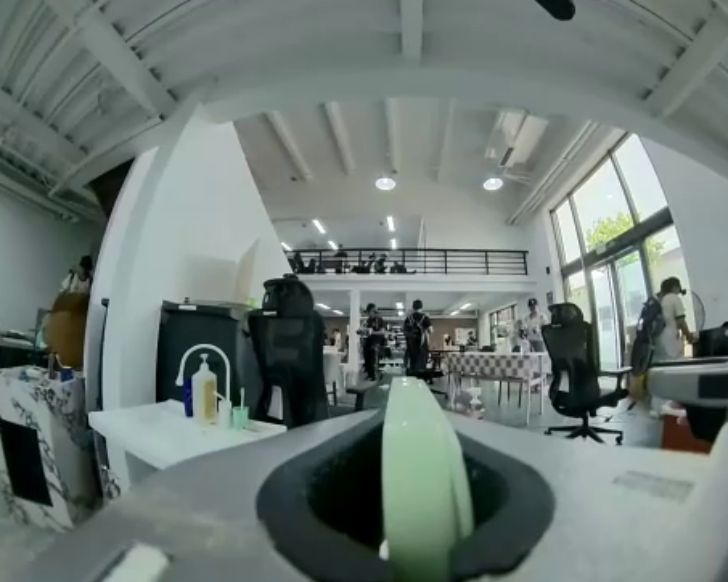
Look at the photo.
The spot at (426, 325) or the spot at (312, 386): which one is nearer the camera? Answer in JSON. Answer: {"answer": "spot at (312, 386)"}
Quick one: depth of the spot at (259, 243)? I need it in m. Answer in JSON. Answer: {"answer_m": 2.48}
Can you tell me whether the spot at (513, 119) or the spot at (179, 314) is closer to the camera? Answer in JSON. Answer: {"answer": "spot at (179, 314)"}
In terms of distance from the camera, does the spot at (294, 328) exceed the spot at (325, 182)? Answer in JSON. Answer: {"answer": false}
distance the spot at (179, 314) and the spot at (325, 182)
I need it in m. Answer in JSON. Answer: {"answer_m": 6.39}
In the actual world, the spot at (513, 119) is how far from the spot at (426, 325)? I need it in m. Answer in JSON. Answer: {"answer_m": 4.22}
